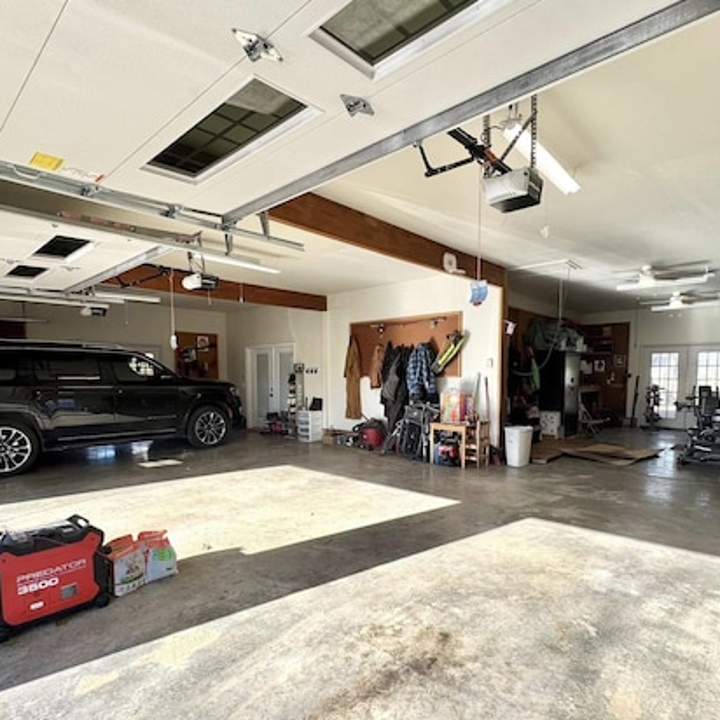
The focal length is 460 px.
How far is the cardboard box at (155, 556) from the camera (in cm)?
289.5
